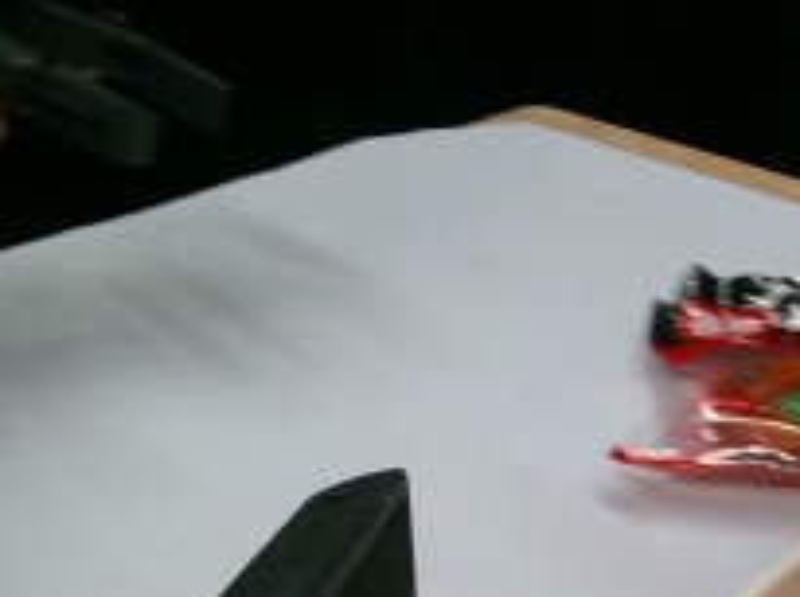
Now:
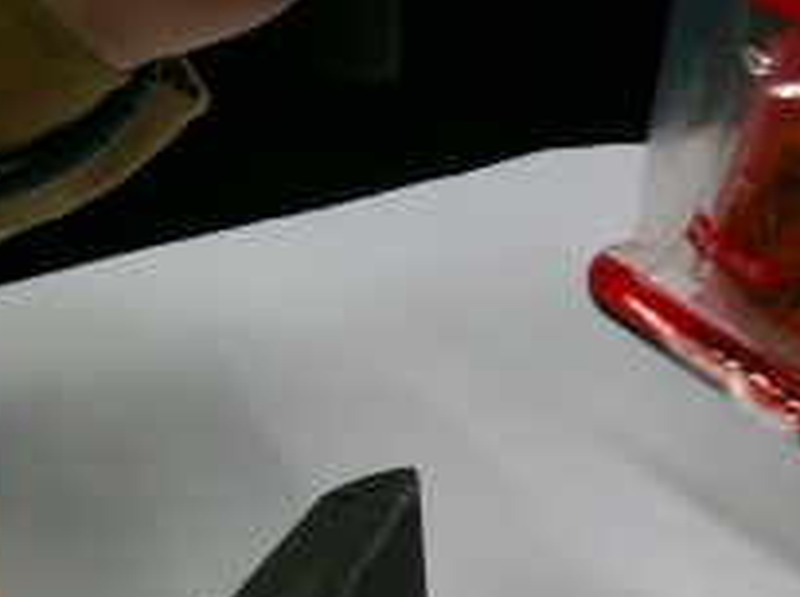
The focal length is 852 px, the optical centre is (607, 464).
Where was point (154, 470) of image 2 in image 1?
out of view
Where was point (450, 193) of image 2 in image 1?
[268, 188]
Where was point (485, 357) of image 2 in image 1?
[306, 348]
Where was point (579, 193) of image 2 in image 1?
[396, 180]
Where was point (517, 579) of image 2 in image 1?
hidden
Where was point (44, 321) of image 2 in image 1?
out of view
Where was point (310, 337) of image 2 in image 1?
[130, 343]
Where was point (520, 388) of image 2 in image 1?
[340, 374]
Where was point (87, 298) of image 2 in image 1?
out of view
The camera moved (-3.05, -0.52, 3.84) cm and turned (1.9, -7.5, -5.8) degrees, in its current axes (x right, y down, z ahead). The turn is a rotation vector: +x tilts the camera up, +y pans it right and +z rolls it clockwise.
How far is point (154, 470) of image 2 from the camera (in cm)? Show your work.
In image 1: out of view, so can't triangulate
Estimated depth ~ 34.1 cm
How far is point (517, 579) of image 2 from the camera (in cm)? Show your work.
In image 1: hidden, so can't triangulate
Estimated depth ~ 28.3 cm
